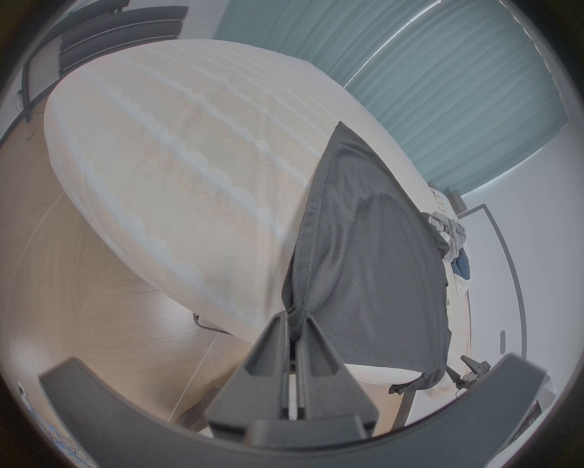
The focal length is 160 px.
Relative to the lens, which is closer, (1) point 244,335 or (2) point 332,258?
(1) point 244,335

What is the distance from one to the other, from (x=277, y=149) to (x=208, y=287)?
0.558 feet

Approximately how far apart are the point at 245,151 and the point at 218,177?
0.050 m

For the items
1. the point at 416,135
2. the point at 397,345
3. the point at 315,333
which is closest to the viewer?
the point at 315,333

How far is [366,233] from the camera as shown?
8.12 inches

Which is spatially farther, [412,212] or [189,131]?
[412,212]

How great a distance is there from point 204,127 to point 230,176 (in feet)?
0.243

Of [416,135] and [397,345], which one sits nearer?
[397,345]

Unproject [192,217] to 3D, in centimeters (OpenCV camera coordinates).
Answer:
(-7.3, -1.2, 10.5)

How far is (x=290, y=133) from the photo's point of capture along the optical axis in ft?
0.701

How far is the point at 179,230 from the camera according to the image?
99mm

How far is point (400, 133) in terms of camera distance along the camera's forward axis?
1.166 metres

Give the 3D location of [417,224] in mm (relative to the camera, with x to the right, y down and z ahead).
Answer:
(336, -27, 350)

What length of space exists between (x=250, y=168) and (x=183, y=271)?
0.370 ft

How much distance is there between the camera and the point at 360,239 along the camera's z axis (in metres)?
0.193

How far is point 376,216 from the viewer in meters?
0.235

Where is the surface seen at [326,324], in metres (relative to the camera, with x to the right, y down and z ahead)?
(0.032, 0.082, 0.131)

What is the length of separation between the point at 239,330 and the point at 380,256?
202mm

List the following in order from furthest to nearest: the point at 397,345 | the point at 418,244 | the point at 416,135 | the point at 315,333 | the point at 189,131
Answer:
the point at 416,135, the point at 418,244, the point at 397,345, the point at 189,131, the point at 315,333

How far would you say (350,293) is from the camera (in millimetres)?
155

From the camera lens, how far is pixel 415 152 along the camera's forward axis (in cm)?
122.8

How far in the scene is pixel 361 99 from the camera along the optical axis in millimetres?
1093
